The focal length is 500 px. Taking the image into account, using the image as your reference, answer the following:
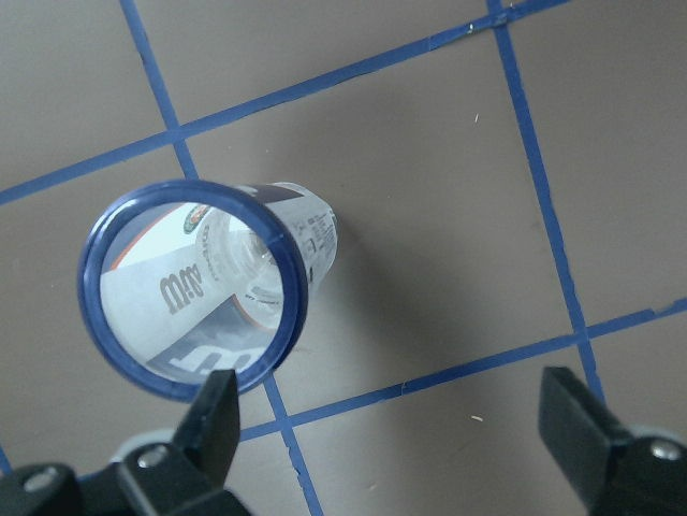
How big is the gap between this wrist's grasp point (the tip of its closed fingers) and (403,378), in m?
0.24

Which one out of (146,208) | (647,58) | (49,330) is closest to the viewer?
(146,208)

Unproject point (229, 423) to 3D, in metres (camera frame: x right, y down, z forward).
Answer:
(-0.033, 0.045, 0.134)

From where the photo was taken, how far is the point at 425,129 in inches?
14.16

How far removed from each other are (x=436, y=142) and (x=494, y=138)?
41mm

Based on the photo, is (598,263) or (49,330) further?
(49,330)

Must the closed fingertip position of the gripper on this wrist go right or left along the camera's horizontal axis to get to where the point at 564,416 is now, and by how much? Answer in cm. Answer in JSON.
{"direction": "right", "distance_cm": 4.2}

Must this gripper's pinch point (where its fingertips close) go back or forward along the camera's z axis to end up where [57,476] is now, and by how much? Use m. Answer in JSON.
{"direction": "back", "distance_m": 0.065}

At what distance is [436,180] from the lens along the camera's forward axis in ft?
1.20

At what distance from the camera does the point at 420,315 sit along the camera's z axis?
38.1cm

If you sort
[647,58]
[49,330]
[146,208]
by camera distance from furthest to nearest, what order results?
[49,330], [647,58], [146,208]

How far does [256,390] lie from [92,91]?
0.26m

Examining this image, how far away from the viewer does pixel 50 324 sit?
395 millimetres

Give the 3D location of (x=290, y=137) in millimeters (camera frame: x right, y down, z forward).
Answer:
(-45, -86, 364)

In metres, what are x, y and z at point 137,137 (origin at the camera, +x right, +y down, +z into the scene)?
(-0.158, -0.088, 0.369)

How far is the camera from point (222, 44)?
35.6 cm

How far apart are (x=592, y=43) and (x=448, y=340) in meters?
0.23

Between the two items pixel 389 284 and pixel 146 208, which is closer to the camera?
pixel 146 208

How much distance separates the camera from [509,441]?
394 millimetres

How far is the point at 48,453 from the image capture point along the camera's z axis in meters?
0.41

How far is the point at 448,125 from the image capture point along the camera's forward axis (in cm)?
35.9

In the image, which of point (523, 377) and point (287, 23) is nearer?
point (287, 23)

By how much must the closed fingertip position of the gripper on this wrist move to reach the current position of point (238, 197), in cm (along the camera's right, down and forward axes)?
(-4.8, -5.8, 0.3)

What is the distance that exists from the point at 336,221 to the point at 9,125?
0.834ft

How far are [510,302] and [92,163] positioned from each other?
1.079 feet

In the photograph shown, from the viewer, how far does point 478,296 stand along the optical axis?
37.7 cm

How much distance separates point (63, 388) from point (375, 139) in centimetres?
31.7
